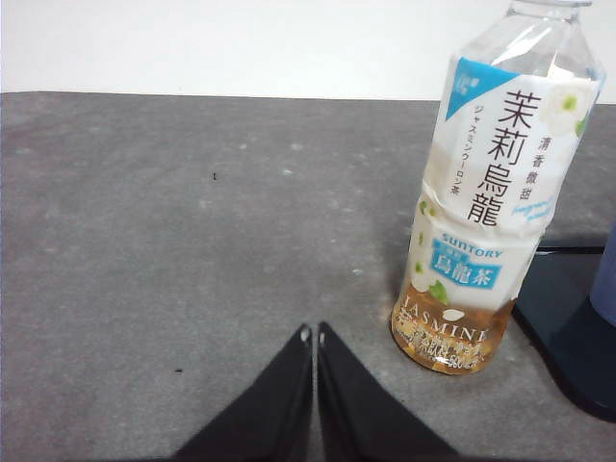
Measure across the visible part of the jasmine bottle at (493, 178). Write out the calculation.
Actual span ~ 6.2 cm
Opposite edges: (428, 154), (556, 202)
Apparent span = sqrt((556 - 428)**2 + (202 - 154)**2) = 137 px
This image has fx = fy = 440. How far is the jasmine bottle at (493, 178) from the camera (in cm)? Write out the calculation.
Distance from the camera = focal length * actual span / apparent span = 440 * 6.2 / 137 = 19.9 cm
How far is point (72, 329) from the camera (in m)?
0.270
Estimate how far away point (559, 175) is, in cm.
19.1
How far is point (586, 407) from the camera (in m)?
0.243
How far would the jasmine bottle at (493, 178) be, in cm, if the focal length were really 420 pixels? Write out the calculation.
Distance from the camera = focal length * actual span / apparent span = 420 * 6.2 / 137 = 19.0 cm
